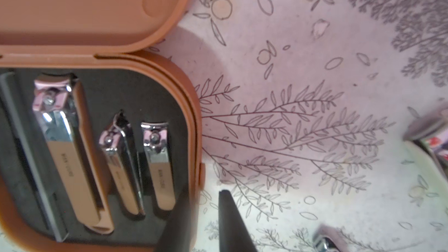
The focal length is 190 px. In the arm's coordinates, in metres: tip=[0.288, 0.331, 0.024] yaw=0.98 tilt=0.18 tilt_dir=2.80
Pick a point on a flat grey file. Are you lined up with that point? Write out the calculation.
Flat grey file: at (33, 157)
Where the gripper would land: (206, 186)
Error right in the picture ≈ -0.082 m
Error up in the picture ≈ 0.023 m
Picture right, in the arm's axes = (cos(yaw), sin(yaw)) = (cos(0.98), sin(0.98)) = (0.557, 0.830)
Picture up, in the arm's axes = (-sin(yaw), cos(yaw)) = (-0.830, 0.557)
Move = error right × picture right + error up × picture up = -0.082 × (0.557, 0.830) + 0.023 × (-0.830, 0.557) = (-0.065, -0.055) m
Goal = tip + move = (0.288, 0.331) + (-0.065, -0.055) = (0.223, 0.276) m
Distance to move = √((-0.065)² + (-0.055)²) = 0.085 m
Lined up (within 0.02 m)? 0.085 ≥ 0.02, so no
